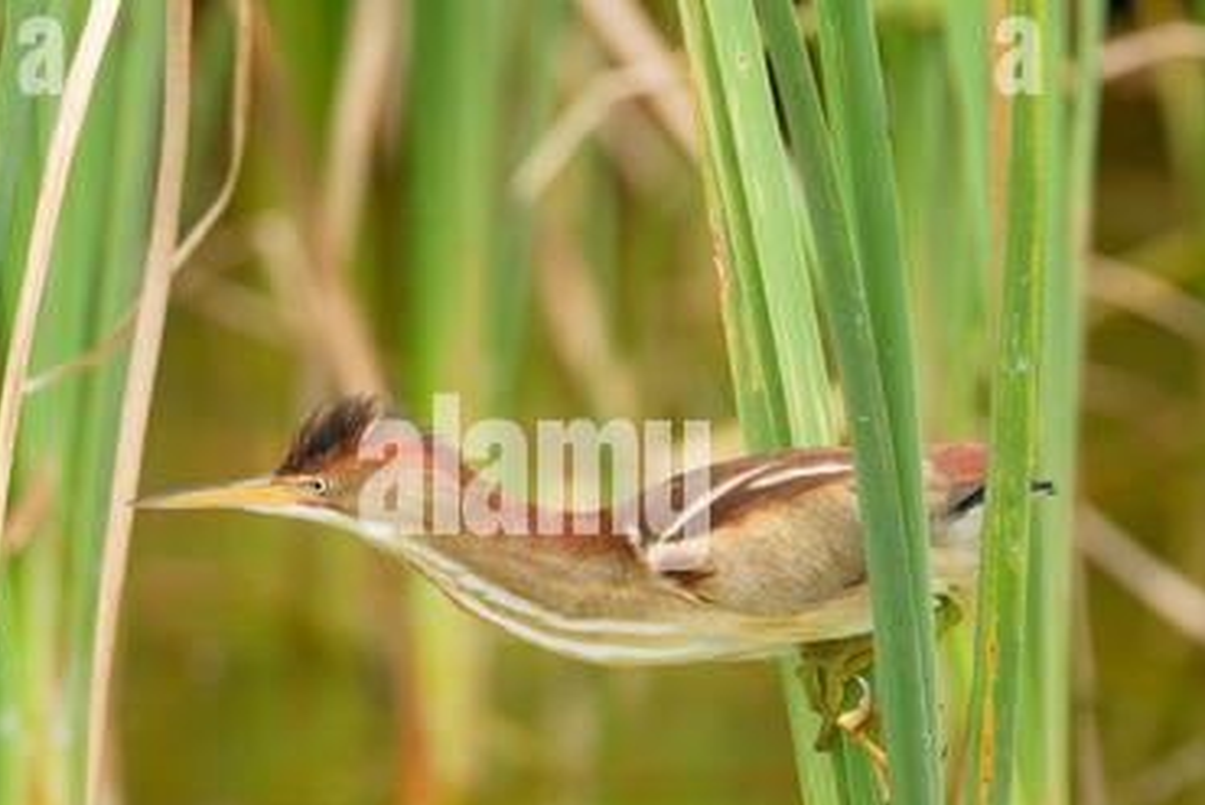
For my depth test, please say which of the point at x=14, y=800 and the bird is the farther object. point at x=14, y=800
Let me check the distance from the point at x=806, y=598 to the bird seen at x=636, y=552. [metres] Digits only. 0.06
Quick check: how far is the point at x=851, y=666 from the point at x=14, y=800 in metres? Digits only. 0.63
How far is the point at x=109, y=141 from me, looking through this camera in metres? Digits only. 1.77
